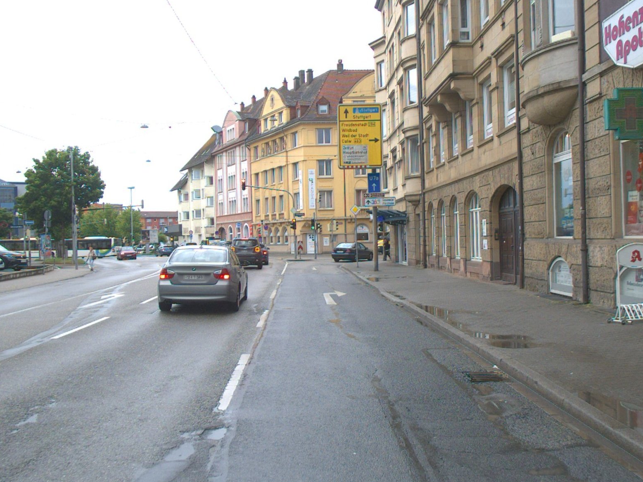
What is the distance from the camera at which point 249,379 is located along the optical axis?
7190mm

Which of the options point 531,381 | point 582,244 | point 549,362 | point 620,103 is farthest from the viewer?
point 582,244

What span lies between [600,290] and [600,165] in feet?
7.78

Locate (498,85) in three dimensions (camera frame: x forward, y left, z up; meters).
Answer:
(19.65, -5.23, 4.39)

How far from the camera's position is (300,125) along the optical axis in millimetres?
72458

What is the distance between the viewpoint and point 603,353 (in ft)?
28.1

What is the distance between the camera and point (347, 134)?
3089 centimetres

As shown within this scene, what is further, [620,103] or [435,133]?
[435,133]

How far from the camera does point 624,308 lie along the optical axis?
35.3ft

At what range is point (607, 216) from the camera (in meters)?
13.0

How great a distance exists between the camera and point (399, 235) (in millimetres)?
41224

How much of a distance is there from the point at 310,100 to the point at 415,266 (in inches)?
1813

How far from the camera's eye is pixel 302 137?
7234 cm

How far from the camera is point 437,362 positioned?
8836 millimetres

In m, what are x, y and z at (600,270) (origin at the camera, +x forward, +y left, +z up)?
(13.24, -5.56, -0.57)

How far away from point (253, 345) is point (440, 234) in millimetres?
19864

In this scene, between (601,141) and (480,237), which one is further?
(480,237)

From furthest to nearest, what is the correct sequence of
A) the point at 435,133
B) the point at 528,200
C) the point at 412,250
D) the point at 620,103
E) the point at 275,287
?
the point at 412,250 → the point at 435,133 → the point at 275,287 → the point at 528,200 → the point at 620,103

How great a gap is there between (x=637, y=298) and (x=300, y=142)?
6231 cm

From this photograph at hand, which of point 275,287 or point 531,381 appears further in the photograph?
point 275,287

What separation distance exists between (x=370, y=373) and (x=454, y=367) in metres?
1.19

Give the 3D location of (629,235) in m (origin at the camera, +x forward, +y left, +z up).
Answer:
(12.47, -5.79, 0.09)

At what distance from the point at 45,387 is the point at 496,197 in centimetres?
1619
